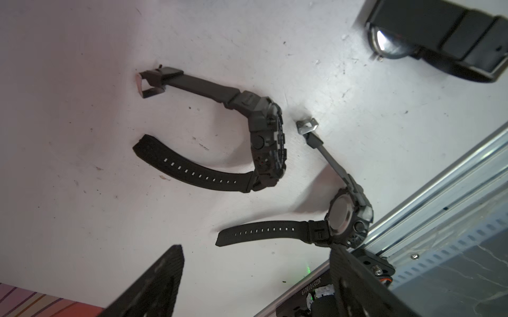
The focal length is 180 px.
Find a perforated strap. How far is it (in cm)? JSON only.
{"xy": [150, 150], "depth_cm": 15.0}
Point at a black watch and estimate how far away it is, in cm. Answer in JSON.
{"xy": [262, 111], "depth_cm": 10.5}
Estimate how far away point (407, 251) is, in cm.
22.8
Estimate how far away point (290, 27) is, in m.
0.119
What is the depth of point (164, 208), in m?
0.198
